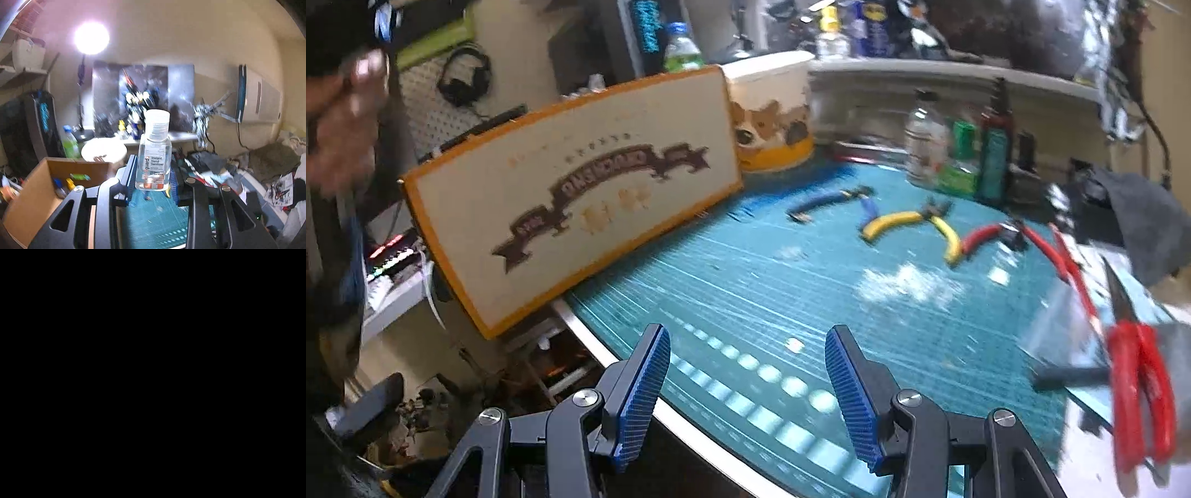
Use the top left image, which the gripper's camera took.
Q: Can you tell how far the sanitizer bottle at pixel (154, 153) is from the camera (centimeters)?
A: about 9.1 cm
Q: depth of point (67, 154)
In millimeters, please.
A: about 368 mm
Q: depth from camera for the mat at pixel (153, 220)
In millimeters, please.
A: about 284 mm
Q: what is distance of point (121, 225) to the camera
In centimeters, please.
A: about 25.7 cm
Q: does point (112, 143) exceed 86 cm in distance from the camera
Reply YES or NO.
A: NO
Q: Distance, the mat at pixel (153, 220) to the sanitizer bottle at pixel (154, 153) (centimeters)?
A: about 32.6 cm
